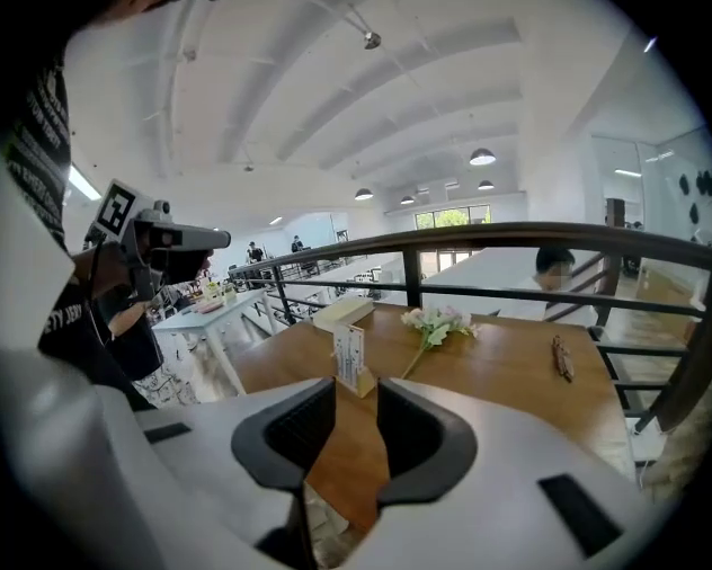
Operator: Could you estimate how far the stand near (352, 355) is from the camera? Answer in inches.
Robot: 12.5 in
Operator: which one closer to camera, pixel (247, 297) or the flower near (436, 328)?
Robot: the flower near (436, 328)
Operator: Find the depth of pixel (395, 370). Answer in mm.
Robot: 354 mm
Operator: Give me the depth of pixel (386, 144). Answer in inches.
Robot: 154.1 in
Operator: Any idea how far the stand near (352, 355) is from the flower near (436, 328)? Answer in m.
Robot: 0.239 m
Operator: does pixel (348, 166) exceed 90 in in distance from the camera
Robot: yes
